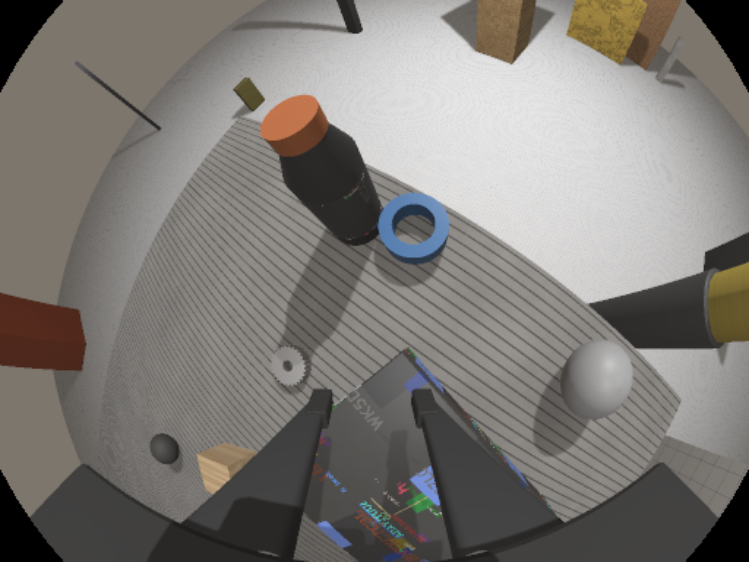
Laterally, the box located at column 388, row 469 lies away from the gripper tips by 1 centimeter to the right.
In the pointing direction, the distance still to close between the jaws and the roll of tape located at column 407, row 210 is 11 centimeters.
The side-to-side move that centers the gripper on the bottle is 2 centimeters to the left.
